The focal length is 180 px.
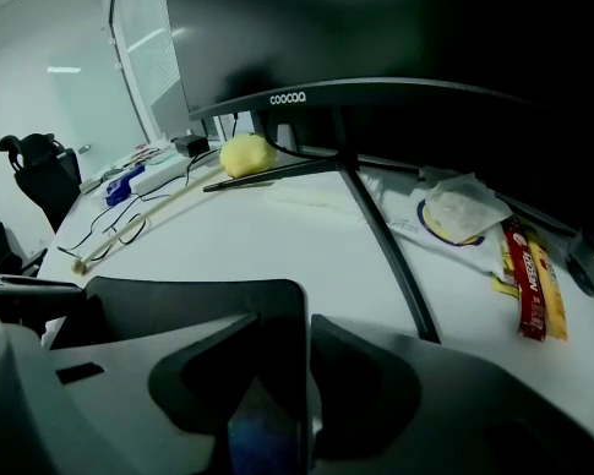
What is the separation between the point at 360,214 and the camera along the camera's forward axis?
177mm

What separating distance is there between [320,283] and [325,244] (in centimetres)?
3.9

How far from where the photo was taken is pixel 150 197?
11.52 inches

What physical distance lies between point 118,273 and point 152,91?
1.316 meters

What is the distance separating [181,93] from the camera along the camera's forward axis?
494mm

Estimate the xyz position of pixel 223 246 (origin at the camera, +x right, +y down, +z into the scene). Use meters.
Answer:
(-0.071, 0.009, 0.170)

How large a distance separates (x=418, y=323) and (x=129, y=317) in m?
0.218

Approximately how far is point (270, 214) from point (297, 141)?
0.691 feet

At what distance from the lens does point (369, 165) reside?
0.261 metres

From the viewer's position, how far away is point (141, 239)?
197 mm

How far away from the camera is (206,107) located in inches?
9.07

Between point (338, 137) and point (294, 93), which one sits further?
point (338, 137)

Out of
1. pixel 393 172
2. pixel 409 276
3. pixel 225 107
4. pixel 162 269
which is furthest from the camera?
pixel 393 172

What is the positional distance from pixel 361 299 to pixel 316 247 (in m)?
0.057

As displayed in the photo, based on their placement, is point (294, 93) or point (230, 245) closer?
point (294, 93)

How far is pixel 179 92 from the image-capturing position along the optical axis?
1.647 feet

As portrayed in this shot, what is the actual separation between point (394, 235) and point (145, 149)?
4.566 feet

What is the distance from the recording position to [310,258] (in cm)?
14.9

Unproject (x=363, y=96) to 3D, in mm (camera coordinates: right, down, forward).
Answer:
(41, -84, 91)

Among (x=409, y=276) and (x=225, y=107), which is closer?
(x=409, y=276)

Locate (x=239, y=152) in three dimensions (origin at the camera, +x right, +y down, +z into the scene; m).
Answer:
(-0.080, -0.120, 0.237)

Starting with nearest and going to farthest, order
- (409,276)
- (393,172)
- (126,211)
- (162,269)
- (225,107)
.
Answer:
(409,276) < (162,269) < (225,107) < (393,172) < (126,211)

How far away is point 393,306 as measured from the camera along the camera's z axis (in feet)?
0.367
